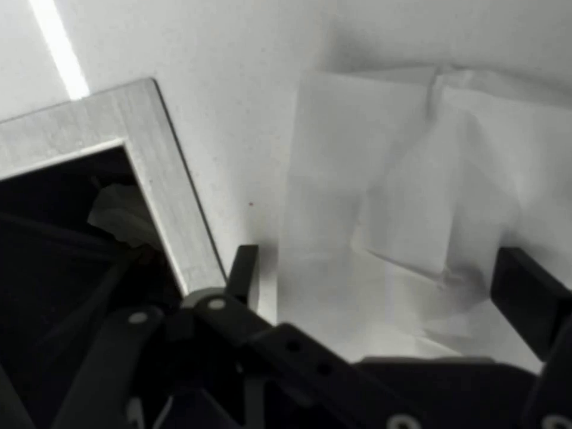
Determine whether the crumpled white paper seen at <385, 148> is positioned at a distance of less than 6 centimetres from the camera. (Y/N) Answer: N
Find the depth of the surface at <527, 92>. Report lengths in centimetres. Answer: 14.4 centimetres
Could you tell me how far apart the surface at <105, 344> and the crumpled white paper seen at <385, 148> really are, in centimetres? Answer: 10.3 centimetres
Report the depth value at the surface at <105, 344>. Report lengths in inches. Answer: 3.9 inches
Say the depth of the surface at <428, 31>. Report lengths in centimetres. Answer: 14.1 centimetres
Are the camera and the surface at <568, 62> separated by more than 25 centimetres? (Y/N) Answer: N
